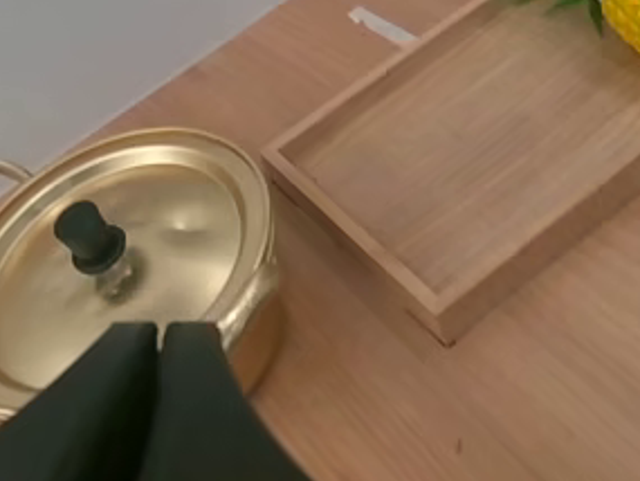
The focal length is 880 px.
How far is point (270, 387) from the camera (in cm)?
41.7
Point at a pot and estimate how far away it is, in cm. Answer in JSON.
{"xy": [144, 225], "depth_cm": 41.6}
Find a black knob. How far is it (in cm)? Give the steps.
Position in the image: (95, 243)
Opposite edges: (63, 213), (113, 262)
Apparent size = √((113 - 63)² + (262 - 213)²) = 70 px
Actual size ≈ 3.2 cm
Distance from the camera = focal length · actual size / apparent size = 880 · 3.2 / 70 = 40.2 cm
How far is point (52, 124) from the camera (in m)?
0.599
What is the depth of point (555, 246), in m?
0.405
